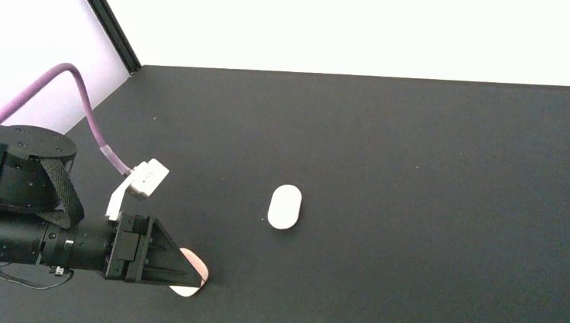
point 297,239 range from camera = 0.428 m
estimated depth of point 114,130 = 0.686 m
point 455,166 distance from point 114,130 = 0.632 m
point 455,166 depth value = 0.463 m
point 503,84 depth from viewpoint = 0.571 m
point 102,309 depth value = 0.405 m
point 336,242 distance from viewpoint = 0.414 m
viewer distance to point 137,116 = 0.709 m
